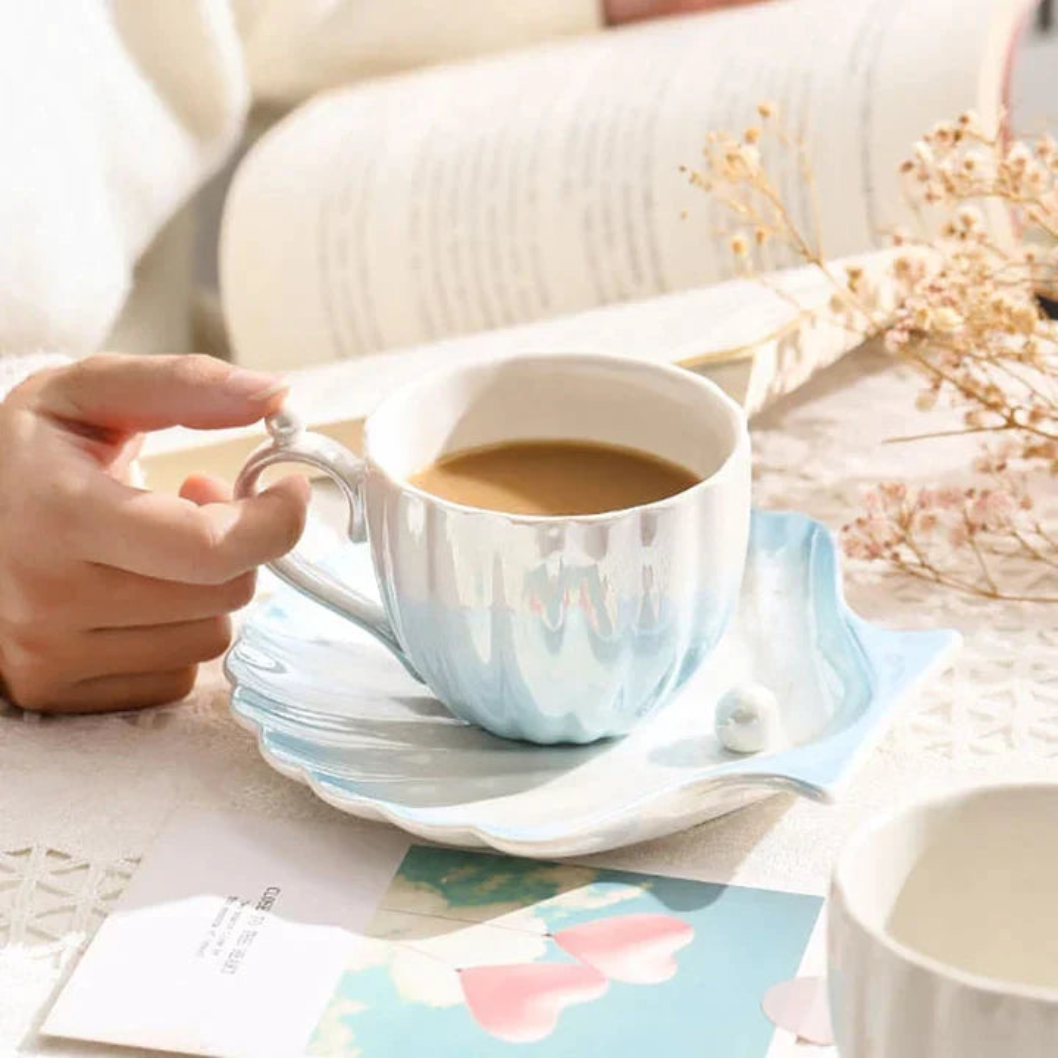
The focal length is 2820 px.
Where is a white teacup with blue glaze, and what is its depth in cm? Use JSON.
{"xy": [541, 575], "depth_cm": 61.3}
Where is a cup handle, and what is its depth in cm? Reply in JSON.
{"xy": [356, 532], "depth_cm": 65.7}
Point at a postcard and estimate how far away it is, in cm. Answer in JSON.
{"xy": [426, 954], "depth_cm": 59.4}
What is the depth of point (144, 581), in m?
0.670
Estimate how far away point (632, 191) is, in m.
0.909
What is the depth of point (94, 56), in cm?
93.4
